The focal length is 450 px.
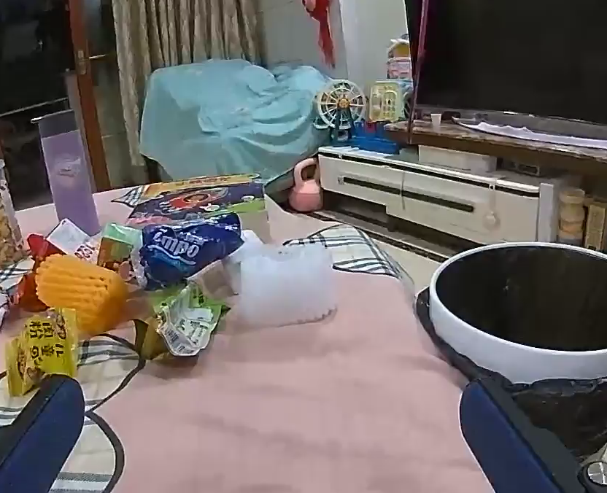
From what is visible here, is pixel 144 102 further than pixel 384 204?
Yes

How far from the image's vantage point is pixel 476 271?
40.1 cm

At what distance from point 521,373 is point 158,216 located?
0.44 metres

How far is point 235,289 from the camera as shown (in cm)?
42.0

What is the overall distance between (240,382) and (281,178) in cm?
189.5

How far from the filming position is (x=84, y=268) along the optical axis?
0.36 meters

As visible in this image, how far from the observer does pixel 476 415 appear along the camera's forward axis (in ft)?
0.32

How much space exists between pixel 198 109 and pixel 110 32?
3.353ft

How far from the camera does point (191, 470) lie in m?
0.22

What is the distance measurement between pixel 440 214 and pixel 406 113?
53.4cm

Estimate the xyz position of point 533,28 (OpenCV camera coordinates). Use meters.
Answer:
(0.792, -0.733, 1.247)

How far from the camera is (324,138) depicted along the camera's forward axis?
2.15 meters

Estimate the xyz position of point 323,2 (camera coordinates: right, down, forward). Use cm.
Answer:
(12.4, -128.1, 211.7)

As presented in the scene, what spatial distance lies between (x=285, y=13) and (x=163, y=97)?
96.4 cm

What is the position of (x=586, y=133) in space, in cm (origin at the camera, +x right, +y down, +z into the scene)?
(93.4, -36.5, 122.7)

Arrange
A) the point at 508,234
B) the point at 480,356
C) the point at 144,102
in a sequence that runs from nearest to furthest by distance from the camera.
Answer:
the point at 480,356
the point at 508,234
the point at 144,102

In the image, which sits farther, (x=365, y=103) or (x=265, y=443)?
(x=365, y=103)

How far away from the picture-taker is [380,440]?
0.24 metres

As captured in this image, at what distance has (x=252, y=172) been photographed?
2.05 m

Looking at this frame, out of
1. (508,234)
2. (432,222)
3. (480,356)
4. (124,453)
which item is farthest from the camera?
(432,222)

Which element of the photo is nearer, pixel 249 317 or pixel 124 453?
pixel 124 453

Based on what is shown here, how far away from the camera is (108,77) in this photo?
8.410 ft

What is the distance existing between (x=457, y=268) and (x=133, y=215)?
0.39 m
